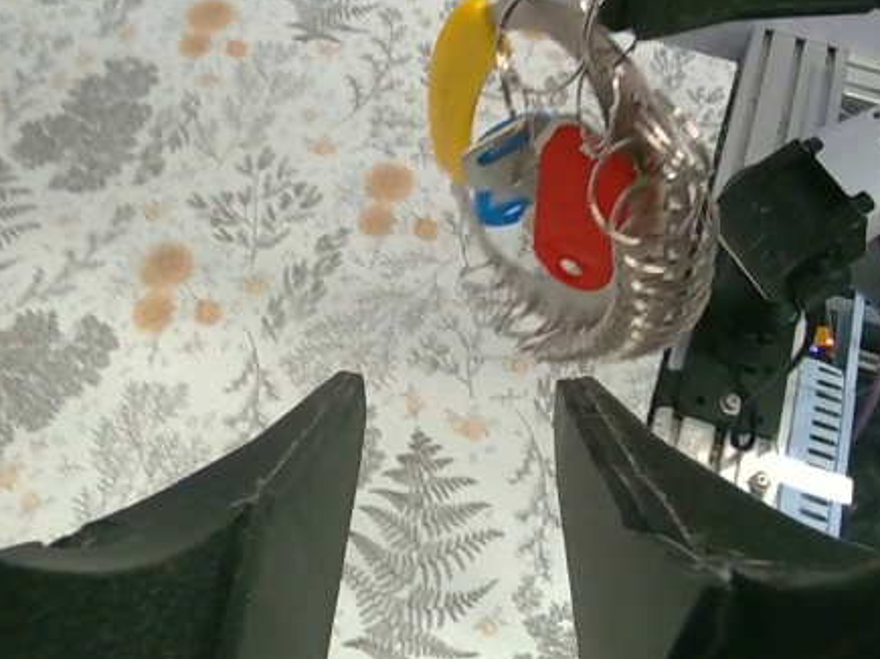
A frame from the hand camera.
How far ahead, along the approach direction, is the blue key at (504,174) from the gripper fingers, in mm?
Roughly 55 millimetres ahead of the tips.
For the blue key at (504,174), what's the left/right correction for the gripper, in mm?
About 11 millimetres to the right, I think.
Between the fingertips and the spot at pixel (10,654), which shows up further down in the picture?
The spot at pixel (10,654) is further down in the picture.
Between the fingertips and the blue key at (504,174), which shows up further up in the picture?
In the picture, the blue key at (504,174) appears further up.
